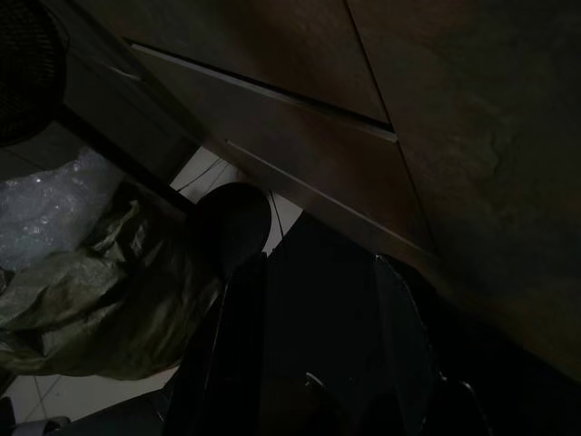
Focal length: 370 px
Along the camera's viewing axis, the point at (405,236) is 45.1 cm out.
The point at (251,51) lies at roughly 27.7 cm from the camera.
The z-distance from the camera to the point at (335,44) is 19.5 cm.
